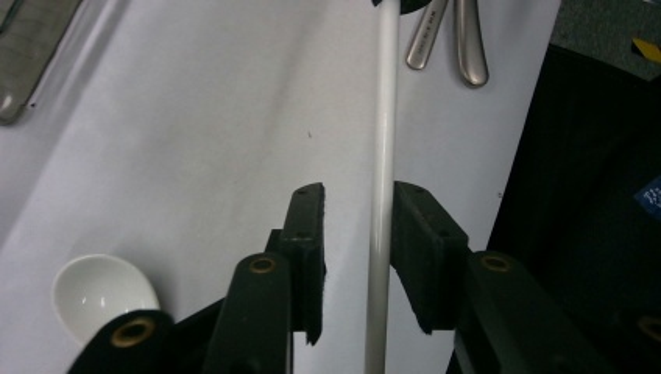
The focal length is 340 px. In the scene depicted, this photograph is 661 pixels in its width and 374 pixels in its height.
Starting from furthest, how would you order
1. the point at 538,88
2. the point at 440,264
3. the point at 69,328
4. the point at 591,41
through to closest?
the point at 591,41 → the point at 538,88 → the point at 69,328 → the point at 440,264

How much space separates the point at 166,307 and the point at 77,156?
9.5cm

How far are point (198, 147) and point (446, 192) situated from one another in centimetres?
14.1

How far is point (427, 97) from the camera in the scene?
20.0 cm

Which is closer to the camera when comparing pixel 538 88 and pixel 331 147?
pixel 331 147

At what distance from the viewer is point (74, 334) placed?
0.16 meters

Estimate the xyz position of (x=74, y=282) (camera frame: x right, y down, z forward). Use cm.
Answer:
(-12.2, 4.6, 16.0)

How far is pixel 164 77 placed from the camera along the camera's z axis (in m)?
0.19

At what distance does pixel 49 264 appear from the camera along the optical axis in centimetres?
17.1

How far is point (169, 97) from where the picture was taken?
18.9cm

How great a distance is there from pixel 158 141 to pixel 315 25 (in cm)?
11.3

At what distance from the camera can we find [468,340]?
70 mm

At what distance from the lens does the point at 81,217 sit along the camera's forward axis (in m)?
0.18

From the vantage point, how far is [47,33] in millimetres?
178

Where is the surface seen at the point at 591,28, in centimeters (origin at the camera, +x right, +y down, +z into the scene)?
(73.5, -44.1, 93.6)

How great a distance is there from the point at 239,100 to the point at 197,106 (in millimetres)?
24

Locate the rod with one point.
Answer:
(384, 141)

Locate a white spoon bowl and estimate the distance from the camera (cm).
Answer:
[100, 295], 16.8 cm

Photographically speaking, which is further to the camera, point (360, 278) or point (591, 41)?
point (591, 41)
